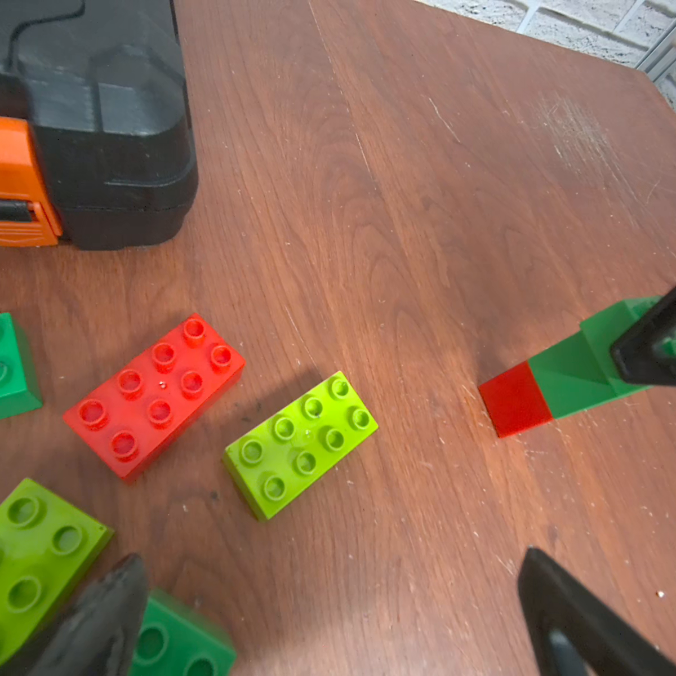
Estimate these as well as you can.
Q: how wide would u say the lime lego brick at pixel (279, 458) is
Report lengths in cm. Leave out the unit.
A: 3.1
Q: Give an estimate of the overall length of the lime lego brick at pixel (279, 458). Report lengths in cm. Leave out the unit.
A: 6.4
